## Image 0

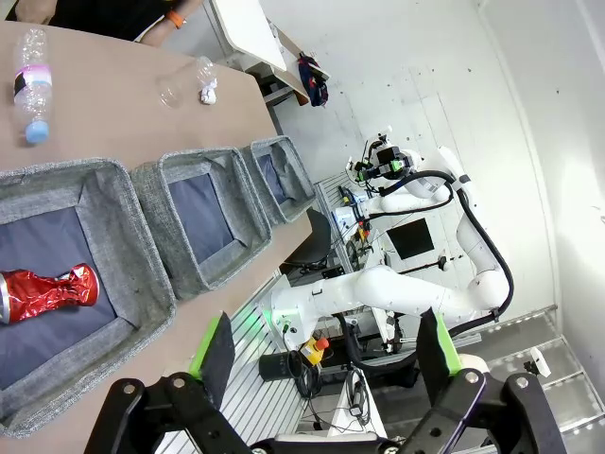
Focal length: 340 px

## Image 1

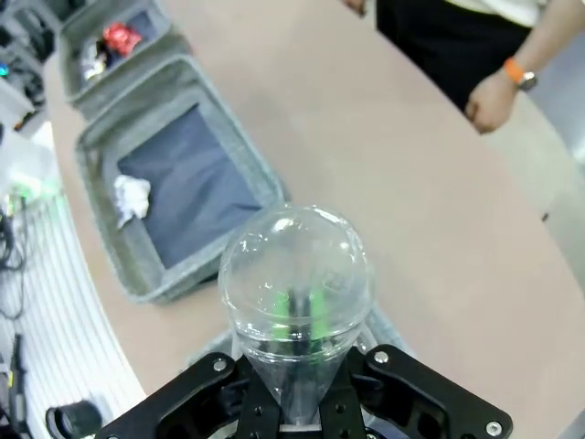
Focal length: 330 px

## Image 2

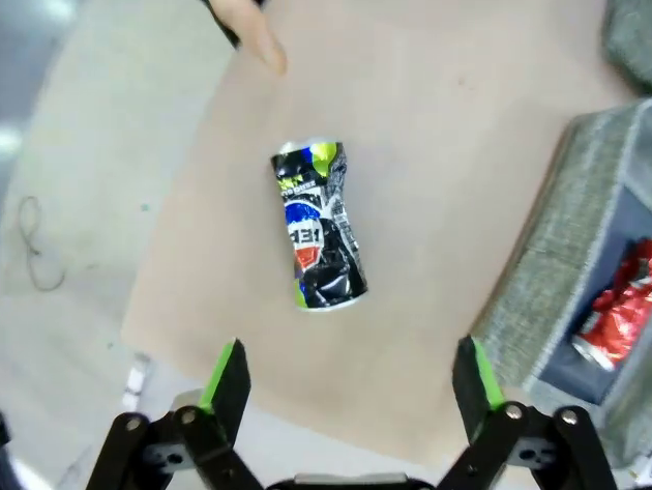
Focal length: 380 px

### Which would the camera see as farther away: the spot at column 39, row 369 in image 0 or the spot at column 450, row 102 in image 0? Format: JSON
{"estimate": "spot at column 450, row 102 in image 0"}

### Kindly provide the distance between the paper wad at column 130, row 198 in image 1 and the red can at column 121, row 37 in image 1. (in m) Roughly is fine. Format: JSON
{"estimate_m": 0.4}

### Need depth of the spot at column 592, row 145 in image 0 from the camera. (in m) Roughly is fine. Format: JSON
{"estimate_m": 1.9}

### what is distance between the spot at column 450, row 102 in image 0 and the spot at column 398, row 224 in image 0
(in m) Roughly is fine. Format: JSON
{"estimate_m": 1.4}

